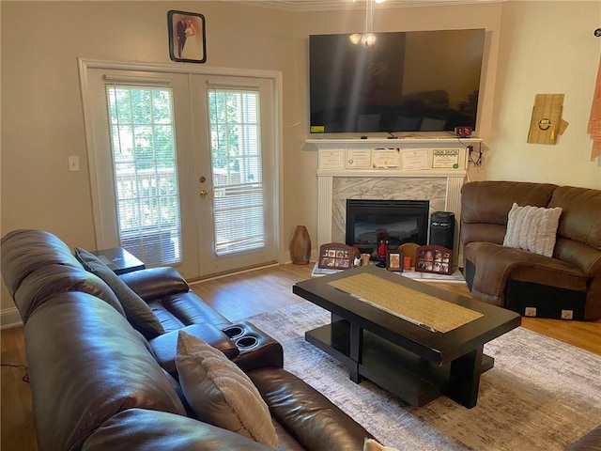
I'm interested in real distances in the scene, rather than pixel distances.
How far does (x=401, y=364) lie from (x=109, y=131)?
292 cm

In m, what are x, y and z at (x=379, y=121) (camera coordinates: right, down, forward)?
(0.85, -1.11, 4.69)

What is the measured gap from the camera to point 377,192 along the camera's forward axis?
16.2ft

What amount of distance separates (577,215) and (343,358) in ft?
8.04

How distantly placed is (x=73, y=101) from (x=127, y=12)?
0.86 m

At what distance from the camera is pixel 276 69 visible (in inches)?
179

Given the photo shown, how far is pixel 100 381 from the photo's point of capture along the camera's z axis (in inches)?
37.0

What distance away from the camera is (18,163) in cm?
329

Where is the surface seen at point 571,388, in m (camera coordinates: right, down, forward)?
(1.59, 0.96, 2.58)

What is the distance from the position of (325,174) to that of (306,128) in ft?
1.81

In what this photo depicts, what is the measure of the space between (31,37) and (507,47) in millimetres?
4277

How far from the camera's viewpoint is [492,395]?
251cm

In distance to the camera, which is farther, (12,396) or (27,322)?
(12,396)

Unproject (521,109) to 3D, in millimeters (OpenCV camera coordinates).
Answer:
(2222, -1165, 4410)

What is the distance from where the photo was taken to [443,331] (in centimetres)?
224

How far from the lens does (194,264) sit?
4.41 meters

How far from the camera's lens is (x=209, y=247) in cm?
448

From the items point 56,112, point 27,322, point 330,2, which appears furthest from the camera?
point 330,2

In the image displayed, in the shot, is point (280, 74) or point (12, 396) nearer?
point (12, 396)

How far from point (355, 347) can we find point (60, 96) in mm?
2893

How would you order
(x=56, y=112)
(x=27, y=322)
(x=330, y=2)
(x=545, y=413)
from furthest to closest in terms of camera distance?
(x=330, y=2) > (x=56, y=112) > (x=545, y=413) > (x=27, y=322)

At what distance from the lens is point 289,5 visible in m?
4.48
